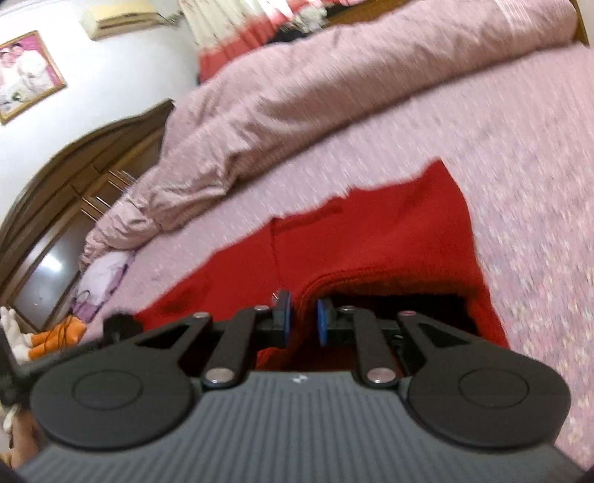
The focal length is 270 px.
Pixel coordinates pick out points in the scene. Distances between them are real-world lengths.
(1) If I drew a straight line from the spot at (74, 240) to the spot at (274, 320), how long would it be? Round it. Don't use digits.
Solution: one hundred forty-five centimetres
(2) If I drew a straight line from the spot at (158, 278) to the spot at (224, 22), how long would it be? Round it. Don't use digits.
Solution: two hundred fifty-seven centimetres
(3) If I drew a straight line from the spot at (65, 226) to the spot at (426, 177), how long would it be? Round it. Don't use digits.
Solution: one hundred fifty centimetres
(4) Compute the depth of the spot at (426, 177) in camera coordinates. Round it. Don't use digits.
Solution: twenty-five centimetres
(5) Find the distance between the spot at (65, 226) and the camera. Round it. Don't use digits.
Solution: one hundred one centimetres
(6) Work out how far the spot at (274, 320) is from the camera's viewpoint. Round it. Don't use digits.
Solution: nine centimetres
